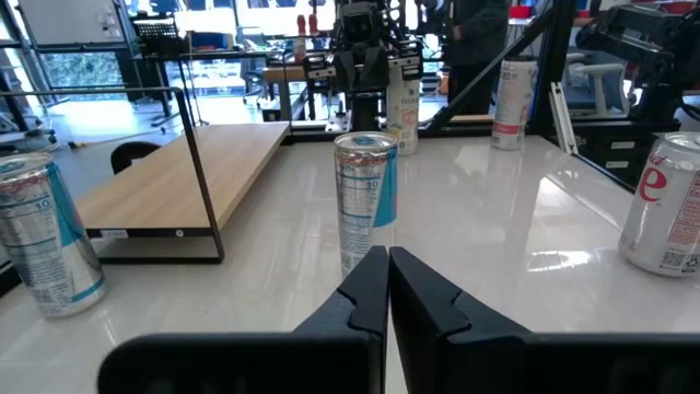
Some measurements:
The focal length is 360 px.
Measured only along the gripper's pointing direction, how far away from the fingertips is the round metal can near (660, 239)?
203mm

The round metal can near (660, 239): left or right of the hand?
right

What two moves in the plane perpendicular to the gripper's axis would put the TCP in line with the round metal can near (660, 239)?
right by 279mm / down by 92mm

